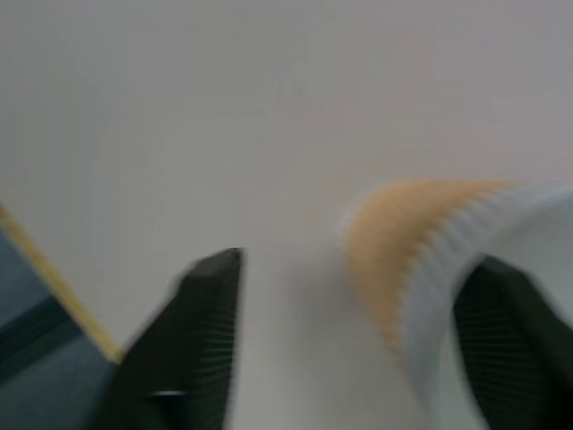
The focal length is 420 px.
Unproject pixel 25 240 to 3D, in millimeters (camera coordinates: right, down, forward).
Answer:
(-95, 9, 153)

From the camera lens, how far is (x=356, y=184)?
0.175 m

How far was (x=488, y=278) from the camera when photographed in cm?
7.9

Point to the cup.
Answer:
(413, 254)

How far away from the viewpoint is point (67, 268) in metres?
0.158

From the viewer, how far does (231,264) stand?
0.088 m

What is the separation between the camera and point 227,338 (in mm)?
81

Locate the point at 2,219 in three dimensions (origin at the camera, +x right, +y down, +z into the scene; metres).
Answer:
(-0.101, 0.002, 0.151)

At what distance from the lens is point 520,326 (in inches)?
2.75

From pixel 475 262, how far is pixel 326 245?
92 millimetres

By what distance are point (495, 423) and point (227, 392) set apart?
5.0 centimetres

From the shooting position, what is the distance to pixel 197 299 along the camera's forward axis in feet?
0.247

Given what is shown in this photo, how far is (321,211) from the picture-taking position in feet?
0.566
